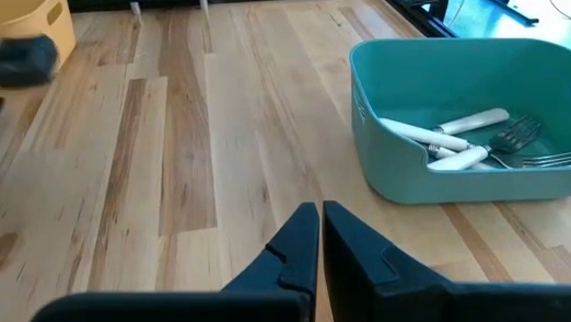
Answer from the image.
What is the distance between the camera and pixel (230, 182)?
30.4 cm
What depth would a depth sensor at the camera report for pixel (82, 287)?
23.4 cm
What depth would a depth sensor at the camera report for pixel (115, 84)?
40.8 cm
